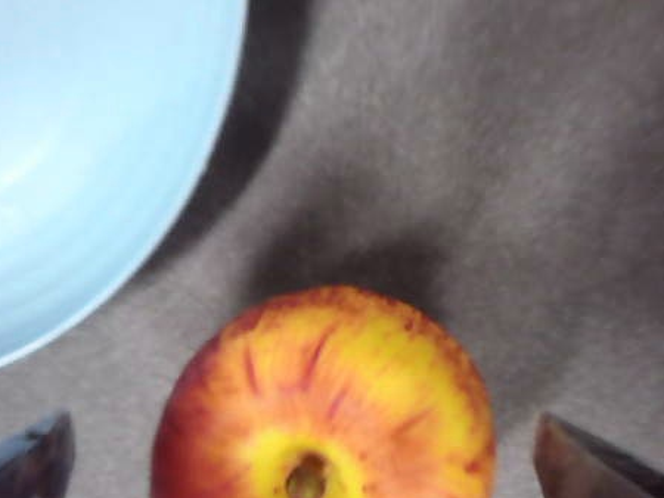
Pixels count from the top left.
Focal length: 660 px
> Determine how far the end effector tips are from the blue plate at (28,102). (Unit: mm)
110
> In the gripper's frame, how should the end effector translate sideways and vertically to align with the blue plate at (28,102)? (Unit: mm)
left: 71, up: 59
